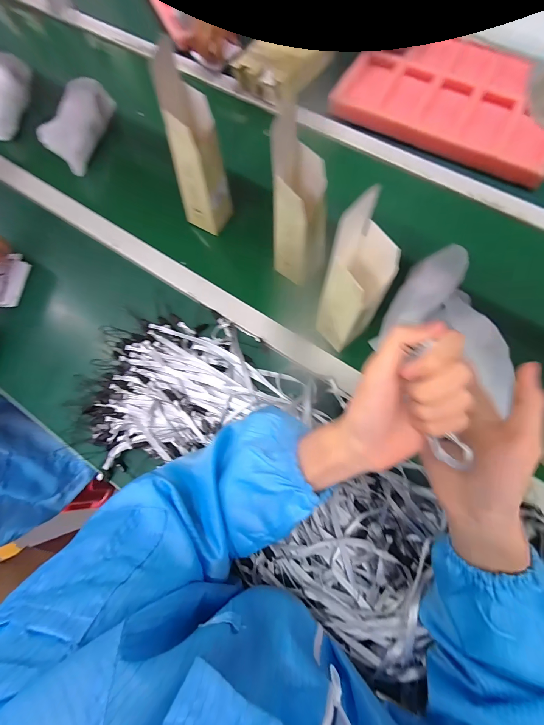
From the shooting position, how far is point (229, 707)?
16.9 cm

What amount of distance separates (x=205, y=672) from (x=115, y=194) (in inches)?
34.76

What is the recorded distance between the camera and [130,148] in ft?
2.324

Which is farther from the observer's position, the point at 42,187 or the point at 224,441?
the point at 42,187

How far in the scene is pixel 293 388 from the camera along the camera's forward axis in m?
0.448

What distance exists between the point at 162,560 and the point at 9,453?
54.9 centimetres

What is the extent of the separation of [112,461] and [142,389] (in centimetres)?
11.0

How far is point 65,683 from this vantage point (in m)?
0.152

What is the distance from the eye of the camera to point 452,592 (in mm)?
273

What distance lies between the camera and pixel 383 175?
56.5 centimetres

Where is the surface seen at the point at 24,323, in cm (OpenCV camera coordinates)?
(-44.8, -7.1, 53.6)

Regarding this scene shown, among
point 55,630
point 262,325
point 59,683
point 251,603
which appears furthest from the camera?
point 262,325

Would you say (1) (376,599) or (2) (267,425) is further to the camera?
(1) (376,599)

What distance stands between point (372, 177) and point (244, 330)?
395 millimetres

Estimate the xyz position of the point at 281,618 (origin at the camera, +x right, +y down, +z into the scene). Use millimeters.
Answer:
(9, 249, 287)

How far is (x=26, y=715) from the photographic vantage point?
13.9cm

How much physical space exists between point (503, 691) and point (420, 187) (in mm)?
703

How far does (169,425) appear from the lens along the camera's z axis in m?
0.434

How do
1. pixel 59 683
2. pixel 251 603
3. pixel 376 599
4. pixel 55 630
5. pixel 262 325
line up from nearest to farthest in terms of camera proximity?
pixel 59 683 < pixel 55 630 < pixel 251 603 < pixel 376 599 < pixel 262 325

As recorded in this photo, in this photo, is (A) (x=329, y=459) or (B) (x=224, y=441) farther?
(B) (x=224, y=441)

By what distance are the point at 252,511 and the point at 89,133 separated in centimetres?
79.6

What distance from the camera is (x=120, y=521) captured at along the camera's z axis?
0.288 metres

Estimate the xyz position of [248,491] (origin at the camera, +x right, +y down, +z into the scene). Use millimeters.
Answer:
(-23, 128, 294)
